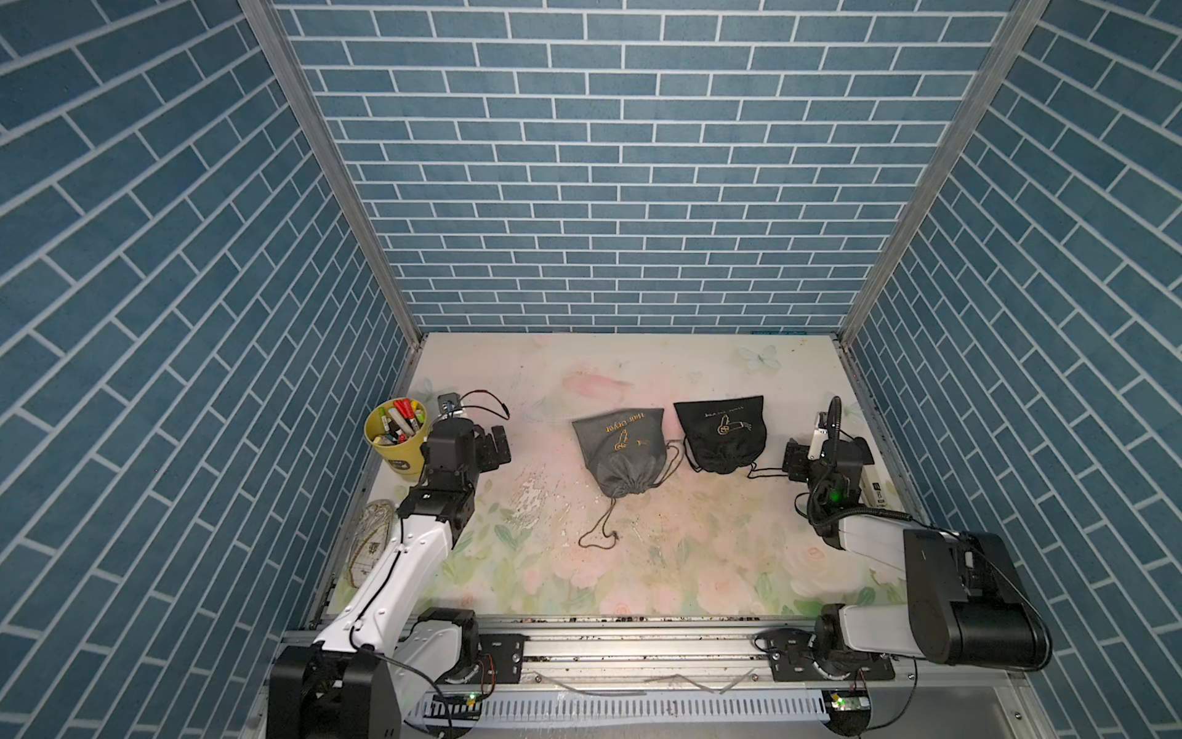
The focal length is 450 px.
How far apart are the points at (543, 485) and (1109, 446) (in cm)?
89.7
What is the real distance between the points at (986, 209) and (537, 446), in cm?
97.7
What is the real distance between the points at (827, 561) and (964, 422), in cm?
37.2
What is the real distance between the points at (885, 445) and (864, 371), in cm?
22.3
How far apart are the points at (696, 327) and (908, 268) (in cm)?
51.1
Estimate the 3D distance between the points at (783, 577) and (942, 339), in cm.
57.5
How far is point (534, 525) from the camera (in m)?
0.904
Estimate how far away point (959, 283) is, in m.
0.878
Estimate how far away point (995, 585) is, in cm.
45.2
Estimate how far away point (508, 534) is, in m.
0.893
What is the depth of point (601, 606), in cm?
80.9
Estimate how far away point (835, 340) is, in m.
1.270
